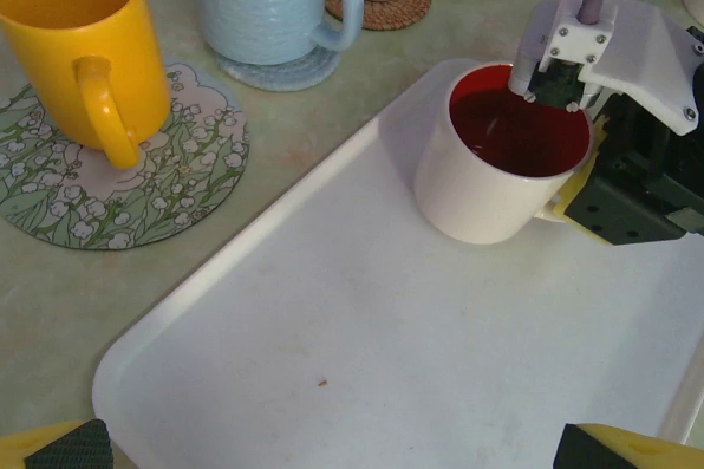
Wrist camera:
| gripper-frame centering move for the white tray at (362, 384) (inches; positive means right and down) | (1, 4) |
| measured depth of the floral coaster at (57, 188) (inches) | 12 |
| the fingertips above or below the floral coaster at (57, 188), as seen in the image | below |
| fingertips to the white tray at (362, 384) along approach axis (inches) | 5 |
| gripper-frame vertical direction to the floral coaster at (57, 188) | down |
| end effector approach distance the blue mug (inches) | 12 |
